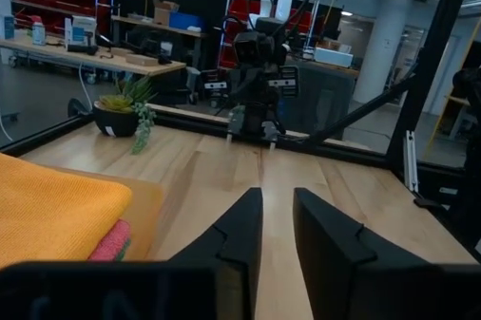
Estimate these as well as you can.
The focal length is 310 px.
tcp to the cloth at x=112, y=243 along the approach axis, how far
about 12.3 cm
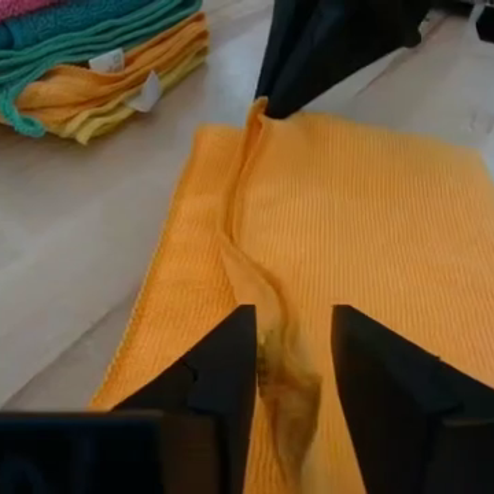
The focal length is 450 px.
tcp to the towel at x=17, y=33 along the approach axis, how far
about 14.2 cm
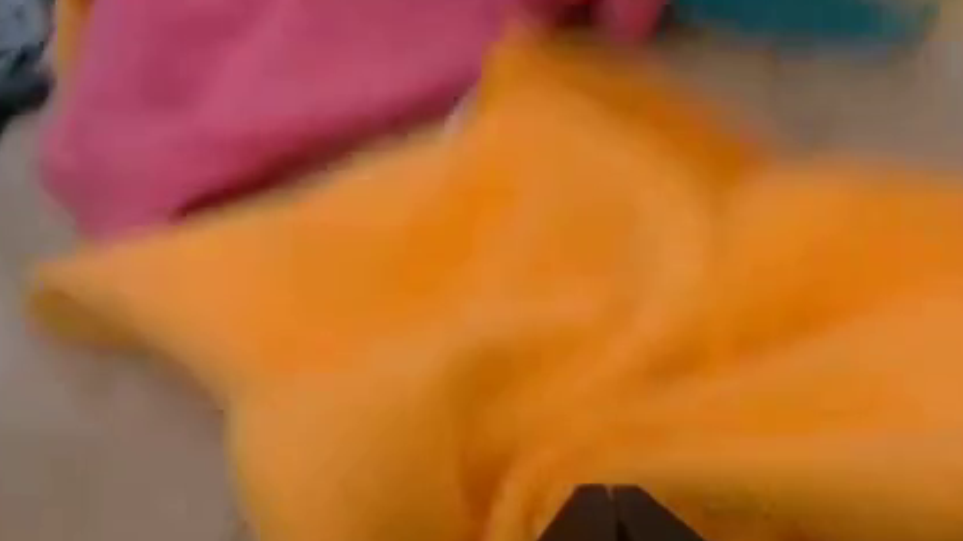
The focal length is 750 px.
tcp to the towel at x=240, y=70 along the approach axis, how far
about 20.9 cm
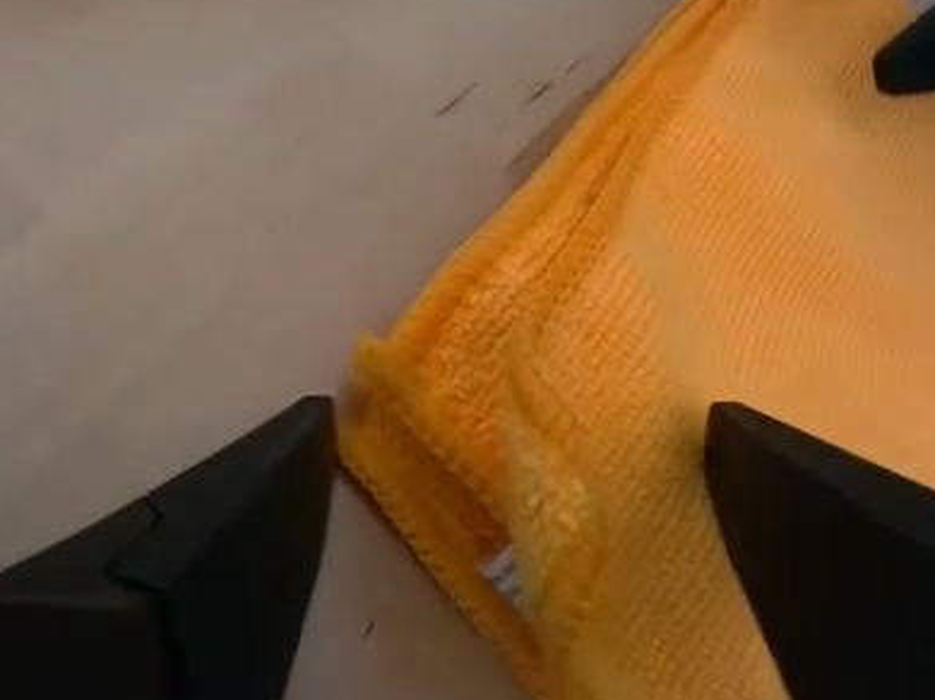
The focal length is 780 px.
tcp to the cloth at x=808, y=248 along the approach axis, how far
about 5.1 cm
